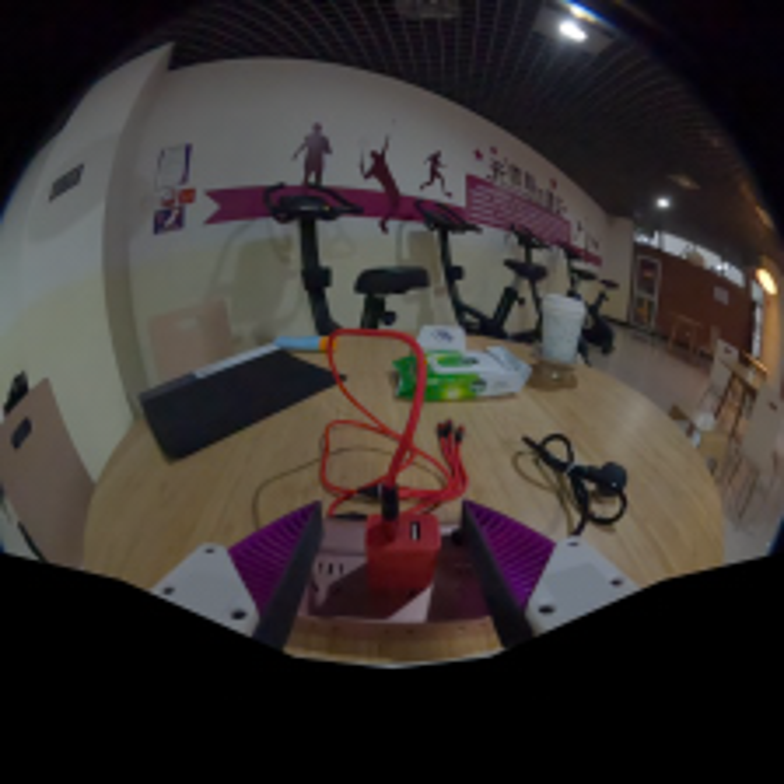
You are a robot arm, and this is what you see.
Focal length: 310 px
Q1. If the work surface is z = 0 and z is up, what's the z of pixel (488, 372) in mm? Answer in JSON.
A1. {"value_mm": 40}

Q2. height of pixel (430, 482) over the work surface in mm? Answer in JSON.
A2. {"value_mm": 0}

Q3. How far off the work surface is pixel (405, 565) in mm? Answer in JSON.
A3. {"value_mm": 60}

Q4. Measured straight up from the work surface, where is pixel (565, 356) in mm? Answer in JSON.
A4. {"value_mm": 52}

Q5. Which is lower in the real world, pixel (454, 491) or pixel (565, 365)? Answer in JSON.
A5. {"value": "pixel (454, 491)"}

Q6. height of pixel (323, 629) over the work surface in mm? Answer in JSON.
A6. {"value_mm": 16}

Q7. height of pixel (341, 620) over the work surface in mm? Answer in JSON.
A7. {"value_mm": 29}

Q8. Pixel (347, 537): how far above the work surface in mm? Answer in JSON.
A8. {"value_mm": 31}

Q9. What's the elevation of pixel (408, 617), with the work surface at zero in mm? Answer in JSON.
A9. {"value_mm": 31}

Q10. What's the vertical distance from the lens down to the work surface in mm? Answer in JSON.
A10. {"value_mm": 203}

